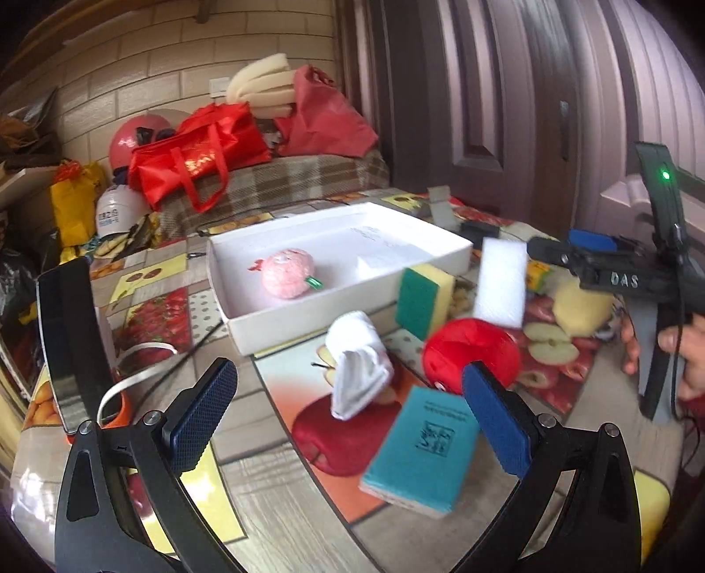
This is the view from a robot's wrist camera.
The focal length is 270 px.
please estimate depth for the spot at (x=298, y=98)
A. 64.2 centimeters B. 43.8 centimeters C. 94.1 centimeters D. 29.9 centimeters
A
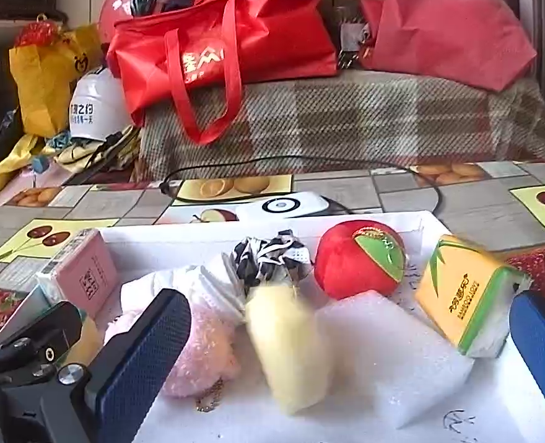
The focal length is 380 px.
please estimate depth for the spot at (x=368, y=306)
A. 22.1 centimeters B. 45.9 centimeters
A
